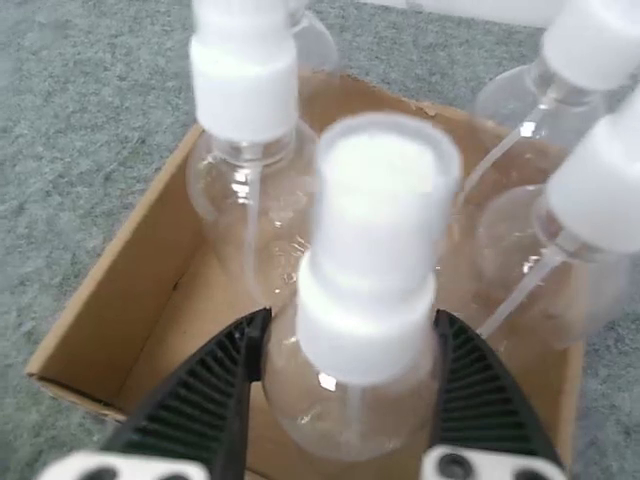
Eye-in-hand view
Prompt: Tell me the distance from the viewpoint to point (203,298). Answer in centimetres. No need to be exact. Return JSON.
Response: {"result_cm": 23}

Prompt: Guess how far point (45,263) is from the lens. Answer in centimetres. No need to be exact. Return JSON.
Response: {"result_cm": 22}

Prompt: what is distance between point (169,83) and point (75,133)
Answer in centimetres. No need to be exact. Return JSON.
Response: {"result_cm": 6}

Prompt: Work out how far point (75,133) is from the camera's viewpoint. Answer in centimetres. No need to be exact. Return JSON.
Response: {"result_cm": 26}

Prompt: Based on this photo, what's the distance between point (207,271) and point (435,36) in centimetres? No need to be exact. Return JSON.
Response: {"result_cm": 24}

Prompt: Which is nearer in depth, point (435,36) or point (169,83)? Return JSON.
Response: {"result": "point (169,83)"}

